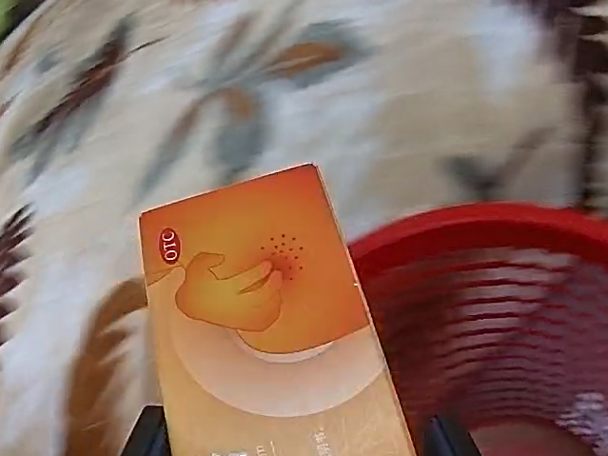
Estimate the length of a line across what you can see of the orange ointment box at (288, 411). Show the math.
Actual size ≈ 4.5 cm
Endpoints: (169, 446), (392, 381)
Size in the image = sqrt((392 - 169)^2 + (446 - 381)^2) = 232 px
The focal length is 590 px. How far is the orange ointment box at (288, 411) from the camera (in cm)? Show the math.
Distance from the camera = focal length * actual size / size in the image = 590 * 4.5 / 232 = 11.4 cm
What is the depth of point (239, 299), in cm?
12.3
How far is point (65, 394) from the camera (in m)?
0.270
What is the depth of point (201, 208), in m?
0.138
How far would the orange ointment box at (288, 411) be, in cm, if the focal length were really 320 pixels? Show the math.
Distance from the camera = focal length * actual size / size in the image = 320 * 4.5 / 232 = 6.2 cm
